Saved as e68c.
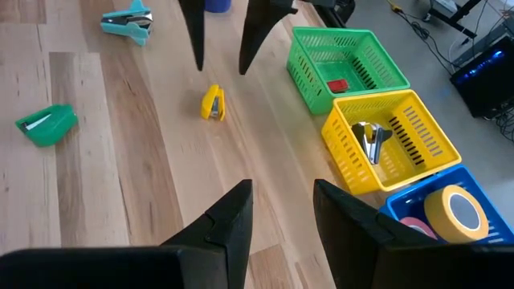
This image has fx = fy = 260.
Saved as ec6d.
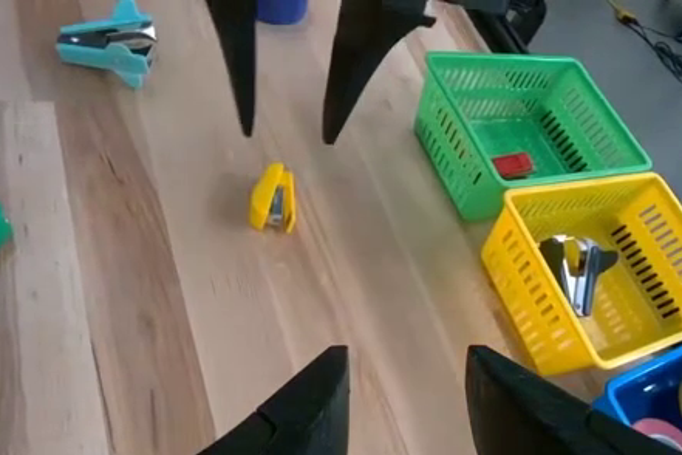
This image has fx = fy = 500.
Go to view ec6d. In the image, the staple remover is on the right.
